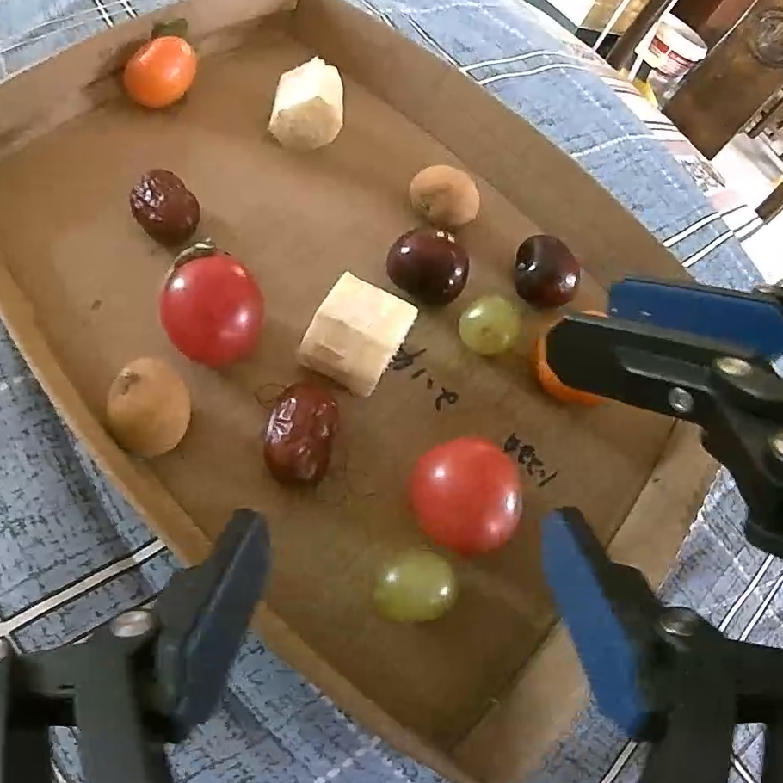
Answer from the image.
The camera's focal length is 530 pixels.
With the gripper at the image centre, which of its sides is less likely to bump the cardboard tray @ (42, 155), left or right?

right

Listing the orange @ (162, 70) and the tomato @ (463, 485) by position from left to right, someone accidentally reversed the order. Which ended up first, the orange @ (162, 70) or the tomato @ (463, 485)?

the tomato

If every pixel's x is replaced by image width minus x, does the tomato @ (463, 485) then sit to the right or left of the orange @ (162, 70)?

left

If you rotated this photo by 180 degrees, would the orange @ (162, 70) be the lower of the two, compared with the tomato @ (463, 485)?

yes

